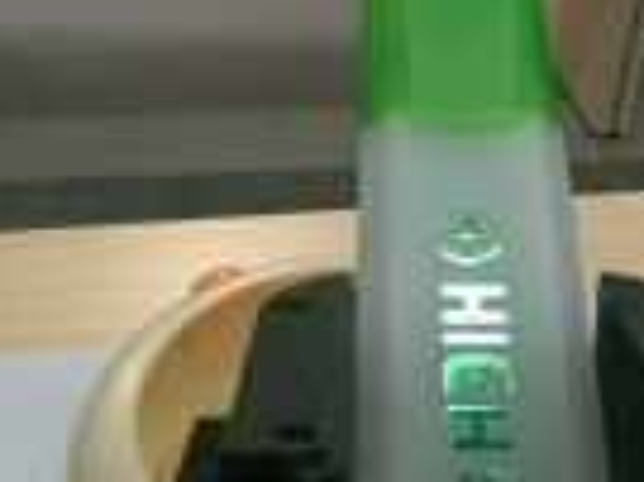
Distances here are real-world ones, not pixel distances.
**Can you estimate how far the spot at <322, 155> is from the spot at <107, 221>?**
374 millimeters

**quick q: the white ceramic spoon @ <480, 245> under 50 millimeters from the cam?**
I'd need a view that shows the white ceramic spoon, and this one doesn't.

**I want to know how far the highlighter @ <474, 365> is from the spot at <422, 241>.**
19 millimeters

